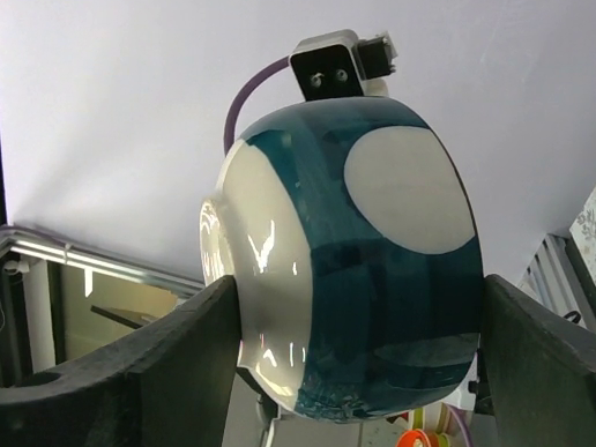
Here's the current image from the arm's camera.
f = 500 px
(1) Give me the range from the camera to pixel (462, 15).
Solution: 628 mm.
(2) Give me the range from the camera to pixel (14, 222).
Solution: 983 mm.
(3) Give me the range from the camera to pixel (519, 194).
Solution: 745 mm.
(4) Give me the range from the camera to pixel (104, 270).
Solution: 991 mm.
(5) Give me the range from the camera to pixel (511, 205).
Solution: 757 mm.
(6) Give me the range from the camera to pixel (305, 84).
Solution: 322 mm.
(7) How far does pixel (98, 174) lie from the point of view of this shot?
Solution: 885 mm.
